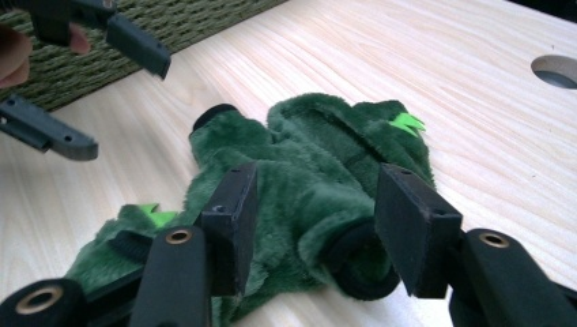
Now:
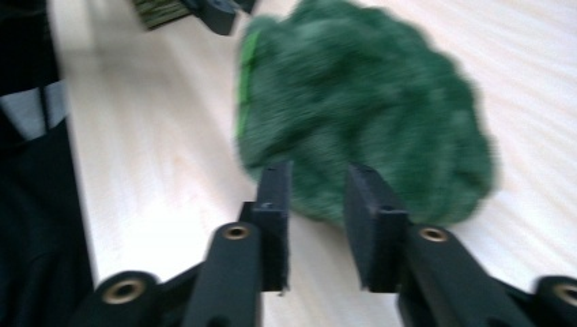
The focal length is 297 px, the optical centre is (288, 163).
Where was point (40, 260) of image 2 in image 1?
out of view
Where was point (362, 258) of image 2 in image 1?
on the gripper
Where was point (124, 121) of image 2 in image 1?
out of view
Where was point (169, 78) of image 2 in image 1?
[37, 192]
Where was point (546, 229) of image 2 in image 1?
out of view
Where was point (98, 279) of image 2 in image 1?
out of view
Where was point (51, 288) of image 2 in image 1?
out of view
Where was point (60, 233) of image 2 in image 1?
out of view
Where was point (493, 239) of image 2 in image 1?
out of view
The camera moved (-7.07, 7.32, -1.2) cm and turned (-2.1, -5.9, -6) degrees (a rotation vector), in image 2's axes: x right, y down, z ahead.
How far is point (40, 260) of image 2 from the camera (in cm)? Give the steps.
Match in image 1: out of view, so can't triangulate
Depth ≈ 25.2 cm
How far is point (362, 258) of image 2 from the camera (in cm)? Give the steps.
Match in image 1: it moves with the camera, so can't triangulate
Depth ≈ 8.1 cm
